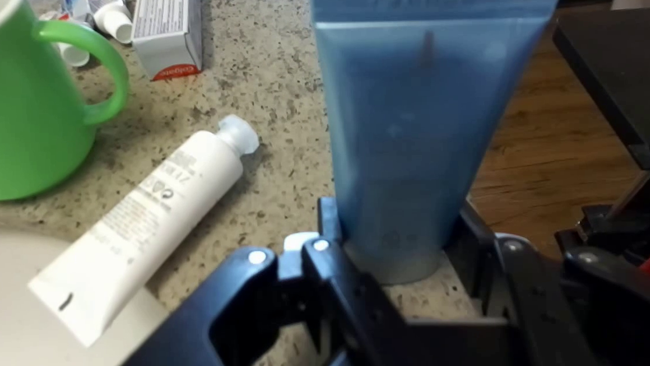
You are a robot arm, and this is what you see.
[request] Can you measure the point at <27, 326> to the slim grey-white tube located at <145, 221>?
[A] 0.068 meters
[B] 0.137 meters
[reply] A
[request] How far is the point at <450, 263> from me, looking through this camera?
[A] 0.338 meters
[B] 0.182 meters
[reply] B
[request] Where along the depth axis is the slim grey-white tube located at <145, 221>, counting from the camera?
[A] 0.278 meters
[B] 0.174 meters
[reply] B
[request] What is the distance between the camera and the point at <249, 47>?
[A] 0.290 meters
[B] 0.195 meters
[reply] A
